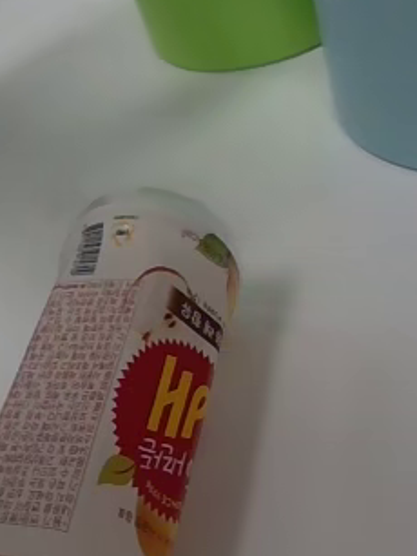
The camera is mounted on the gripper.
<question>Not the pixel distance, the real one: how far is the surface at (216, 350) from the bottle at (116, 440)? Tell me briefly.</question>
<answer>Roughly 5.8 cm in a straight line.</answer>
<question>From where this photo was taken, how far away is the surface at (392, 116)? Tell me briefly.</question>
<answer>Maybe 31.5 cm.</answer>
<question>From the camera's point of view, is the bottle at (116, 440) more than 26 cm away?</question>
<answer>No.</answer>
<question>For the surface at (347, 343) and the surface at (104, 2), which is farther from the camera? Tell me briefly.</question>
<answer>Farther: the surface at (104, 2)</answer>
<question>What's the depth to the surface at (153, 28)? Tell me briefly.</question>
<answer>Somewhere near 43.9 cm.</answer>
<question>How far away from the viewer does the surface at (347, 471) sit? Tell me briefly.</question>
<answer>Maybe 23.6 cm.</answer>
